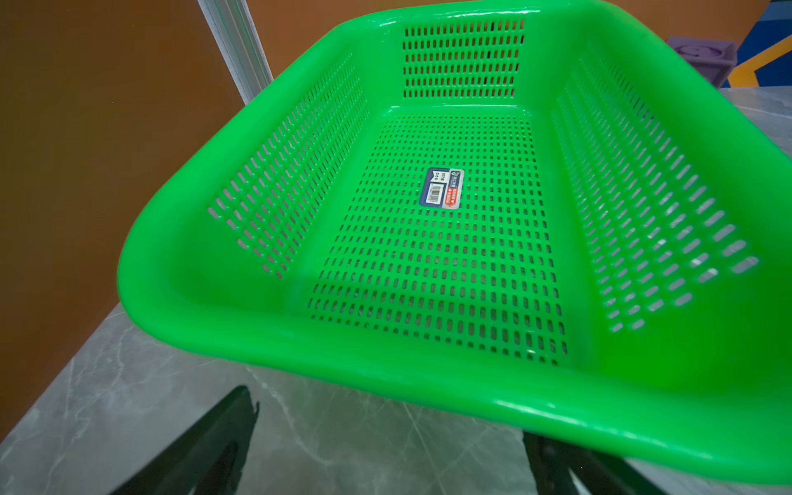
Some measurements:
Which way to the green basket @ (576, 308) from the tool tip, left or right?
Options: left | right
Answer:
right
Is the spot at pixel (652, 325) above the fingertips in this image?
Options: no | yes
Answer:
yes
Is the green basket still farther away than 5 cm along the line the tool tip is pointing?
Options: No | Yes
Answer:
Yes
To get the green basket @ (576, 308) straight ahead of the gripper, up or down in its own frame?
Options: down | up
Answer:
down
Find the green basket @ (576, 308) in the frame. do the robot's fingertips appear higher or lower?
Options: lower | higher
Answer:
lower
